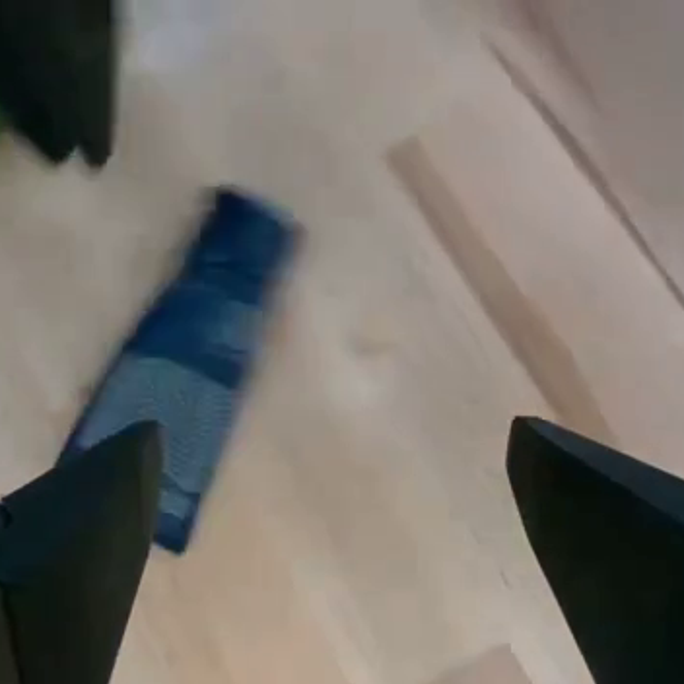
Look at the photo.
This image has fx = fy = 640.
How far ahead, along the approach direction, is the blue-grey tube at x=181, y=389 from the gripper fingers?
6.4 centimetres

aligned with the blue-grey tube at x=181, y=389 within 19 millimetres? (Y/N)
N

